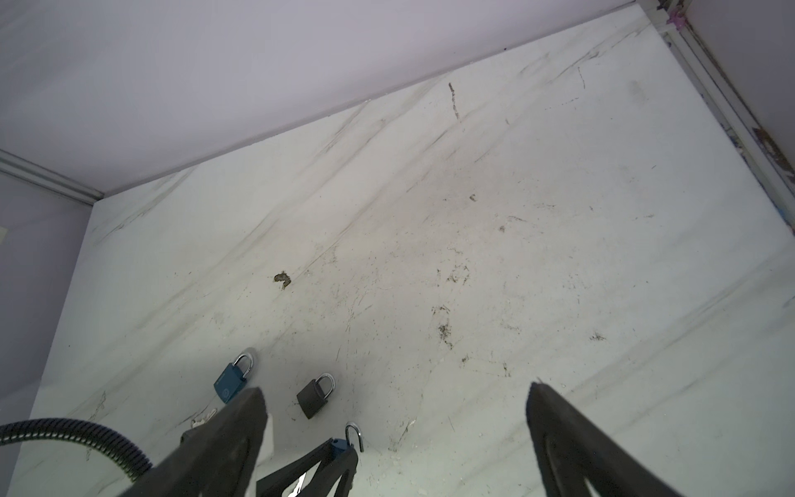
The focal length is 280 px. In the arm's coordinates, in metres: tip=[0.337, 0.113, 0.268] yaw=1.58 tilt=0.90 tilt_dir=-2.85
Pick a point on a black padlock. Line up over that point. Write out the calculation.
Black padlock: pixel (313, 399)
Going straight down, the gripper lands at: (463, 372)
Gap right in the image: about -0.183 m
Gap up in the image: about -0.027 m
Image right, in the arm's axes = (cos(yaw), sin(yaw)) = (cos(1.58), sin(1.58)) = (-0.009, 1.000)
Image up, in the arm's axes = (-sin(yaw), cos(yaw)) = (-1.000, -0.009)
Move = gap right * image right + gap up * image up = -0.183 * (-0.009, 1.000) + (-0.027) * (-1.000, -0.009) = (0.029, -0.183) m
Target = tip + move = (0.337, 0.113) + (0.029, -0.183) = (0.366, -0.070) m
Distance to move = sqrt(0.029^2 + (-0.183)^2) = 0.185 m
Lined up already (within 0.02 m)? 0.185 >= 0.02, so no
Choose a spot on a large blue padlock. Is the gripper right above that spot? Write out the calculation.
Large blue padlock: pixel (230, 382)
Going straight down, the gripper lands at: (463, 372)
Gap right in the image: about -0.313 m
Gap up in the image: about -0.010 m
Image right, in the arm's axes = (cos(yaw), sin(yaw)) = (cos(1.58), sin(1.58)) = (-0.009, 1.000)
Image up, in the arm's axes = (-sin(yaw), cos(yaw)) = (-1.000, -0.009)
Move = gap right * image right + gap up * image up = -0.313 * (-0.009, 1.000) + (-0.010) * (-1.000, -0.009) = (0.013, -0.313) m
Target = tip + move = (0.337, 0.113) + (0.013, -0.313) = (0.350, -0.200) m
Distance to move = sqrt(0.013^2 + (-0.313)^2) = 0.313 m
Lined up (within 0.02 m)? 0.313 >= 0.02, so no
